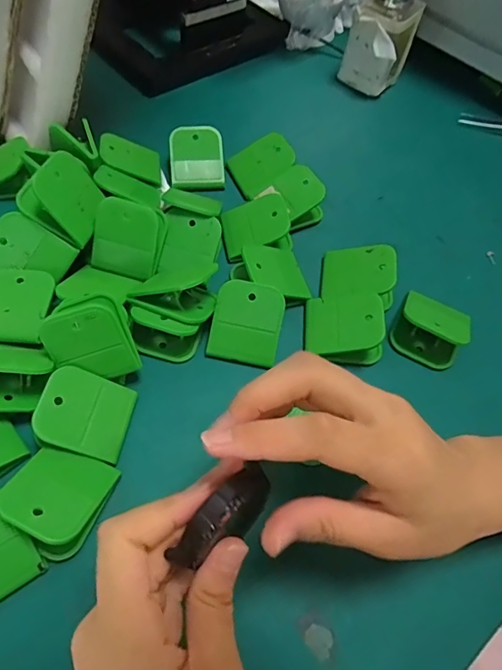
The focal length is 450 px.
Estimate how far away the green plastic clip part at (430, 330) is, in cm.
32.5
